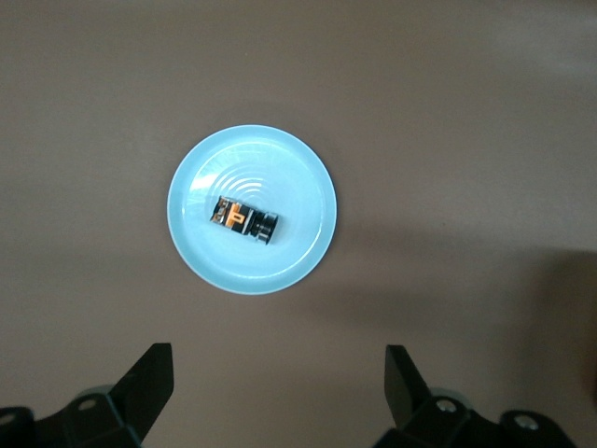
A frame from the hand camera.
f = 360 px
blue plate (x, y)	(253, 271)
